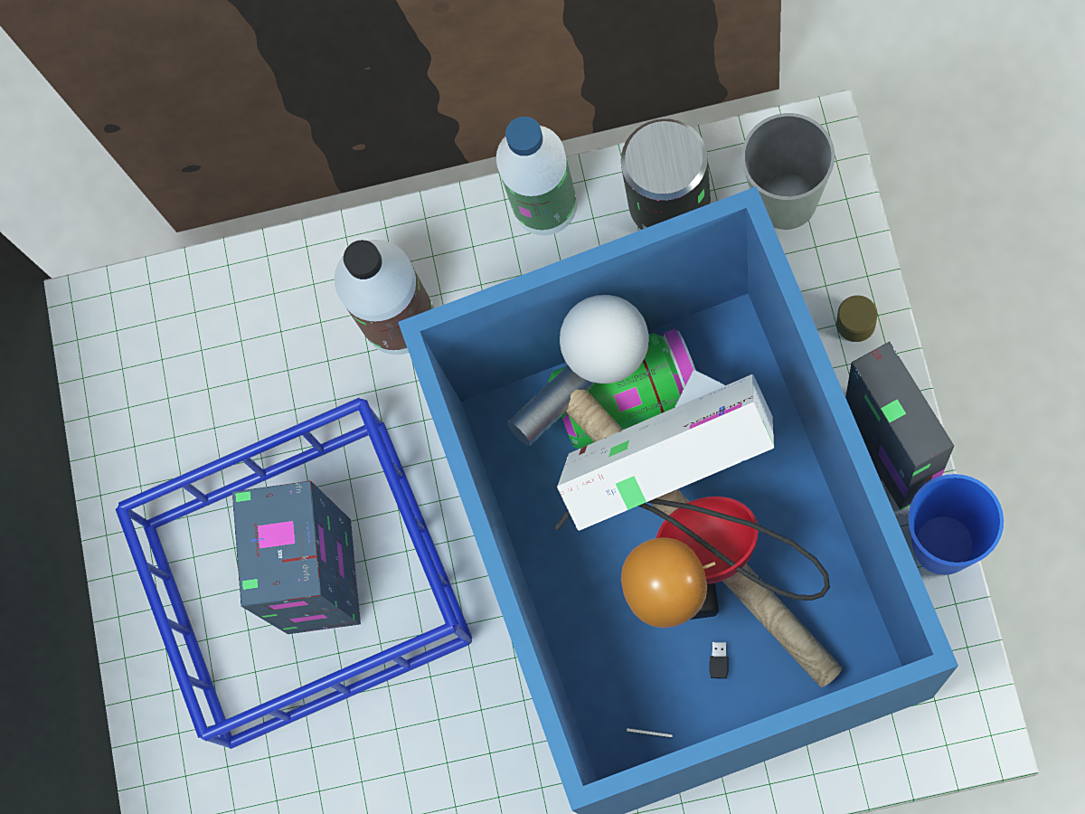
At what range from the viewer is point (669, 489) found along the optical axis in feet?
4.783

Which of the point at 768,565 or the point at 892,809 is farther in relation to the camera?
the point at 892,809

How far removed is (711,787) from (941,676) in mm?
260

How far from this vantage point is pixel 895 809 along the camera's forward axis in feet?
7.313

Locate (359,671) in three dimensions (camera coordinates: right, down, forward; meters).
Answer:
(-0.150, 0.217, 1.590)

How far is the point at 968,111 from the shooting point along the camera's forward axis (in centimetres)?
243.2

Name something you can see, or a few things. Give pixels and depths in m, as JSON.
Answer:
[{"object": "cup", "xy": [788, 166], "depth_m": 1.735}, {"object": "cylinder", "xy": [856, 318], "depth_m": 1.679}]

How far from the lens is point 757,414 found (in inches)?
56.58

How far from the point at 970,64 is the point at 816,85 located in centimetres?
19.5

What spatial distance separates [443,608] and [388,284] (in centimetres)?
27.2

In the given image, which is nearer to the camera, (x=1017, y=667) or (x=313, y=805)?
(x=313, y=805)

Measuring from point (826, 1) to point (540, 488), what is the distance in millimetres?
1054

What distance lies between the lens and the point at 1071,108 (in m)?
2.419

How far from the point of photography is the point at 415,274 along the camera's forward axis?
1.657 metres

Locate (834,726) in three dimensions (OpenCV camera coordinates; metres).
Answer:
(0.232, 0.253, 1.539)

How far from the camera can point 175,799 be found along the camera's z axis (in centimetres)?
166.8

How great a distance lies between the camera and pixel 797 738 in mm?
1519

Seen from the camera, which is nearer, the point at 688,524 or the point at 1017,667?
the point at 688,524
